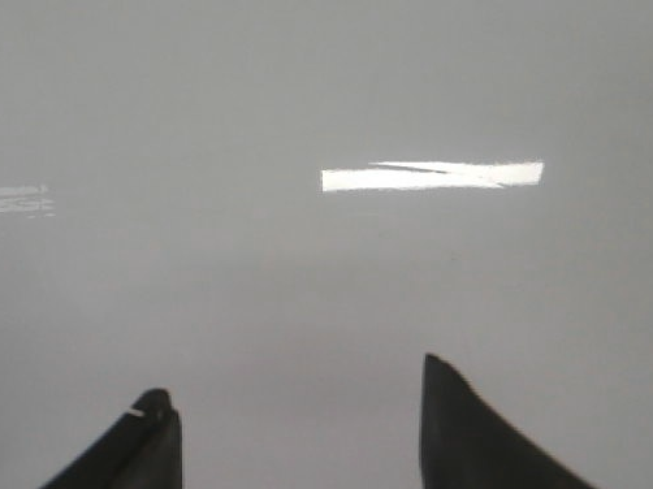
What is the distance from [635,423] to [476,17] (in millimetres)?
261

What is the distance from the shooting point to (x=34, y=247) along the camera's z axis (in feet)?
1.362

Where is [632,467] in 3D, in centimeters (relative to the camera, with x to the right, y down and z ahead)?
(18.5, 13.5, 40.1)

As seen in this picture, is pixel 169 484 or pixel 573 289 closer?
pixel 169 484

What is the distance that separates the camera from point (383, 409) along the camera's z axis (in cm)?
40.6

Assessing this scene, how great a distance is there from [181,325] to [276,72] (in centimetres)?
17.2

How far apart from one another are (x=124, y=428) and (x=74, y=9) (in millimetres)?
382

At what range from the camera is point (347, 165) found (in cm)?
39.9

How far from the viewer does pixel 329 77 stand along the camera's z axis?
398 mm

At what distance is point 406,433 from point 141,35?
303 millimetres

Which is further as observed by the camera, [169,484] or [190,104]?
[190,104]

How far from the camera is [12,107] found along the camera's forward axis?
1.355 ft

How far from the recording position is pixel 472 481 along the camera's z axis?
3.53 inches

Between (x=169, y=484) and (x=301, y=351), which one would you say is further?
(x=301, y=351)

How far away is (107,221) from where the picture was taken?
1.348ft

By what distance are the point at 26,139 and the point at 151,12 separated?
116mm

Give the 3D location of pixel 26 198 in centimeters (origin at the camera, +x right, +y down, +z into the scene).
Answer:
(-19.7, -3.0, 41.5)

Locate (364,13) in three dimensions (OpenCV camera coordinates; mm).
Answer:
(23, -140, 395)

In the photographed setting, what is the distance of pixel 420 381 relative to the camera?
1.324 feet

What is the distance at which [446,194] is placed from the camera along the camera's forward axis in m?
0.396

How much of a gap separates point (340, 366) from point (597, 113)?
0.706ft
